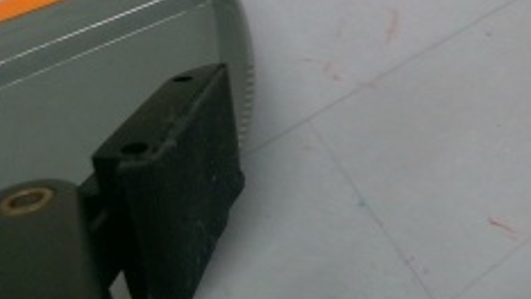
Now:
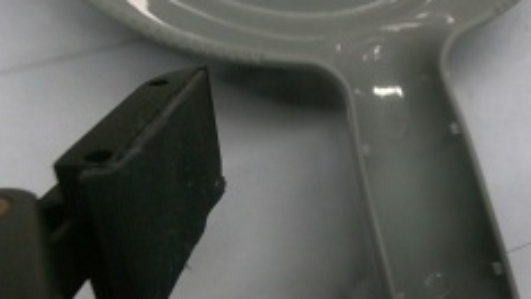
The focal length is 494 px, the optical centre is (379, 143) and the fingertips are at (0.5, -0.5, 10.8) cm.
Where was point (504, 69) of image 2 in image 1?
[254, 259]
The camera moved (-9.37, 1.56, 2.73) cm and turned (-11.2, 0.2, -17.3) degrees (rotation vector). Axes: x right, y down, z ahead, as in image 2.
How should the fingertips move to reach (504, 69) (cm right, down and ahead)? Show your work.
Match in image 1: (254, 259)
Lens distortion: small
Corrected for the turn = (254, 259) rotated by (11.2, -0.2, 17.3) degrees = (241, 120)
Parallax in x = 241 − 504 = -263 px
Pixels from centre = 241 − 379 = -138 px
Depth = (focal length × move right − pixels from centre × move ahead) ÷ parallax = (494 × (-9.37) − (-138) × 2.73) ÷ (-263) = (-4628.78 − (-376.74)) ÷ (-263) = -4252.04 ÷ (-263) = 16.2 cm
Right of the camera = (x − centre x) × depth ÷ focal length = (504 − 379) × 16.2 ÷ 494 = 4.1 cm
Down from the camera = (y − centre y) × depth ÷ focal length = (69 − 143) × 16.2 ÷ 494 = -2.4 cm
Offset = (right, down, depth) − fingertips = (4.1, -2.4, 16.2) − (0.5, -0.5, 10.8) = (3.6, -1.9, 5.4) cm
Between the fingers? no
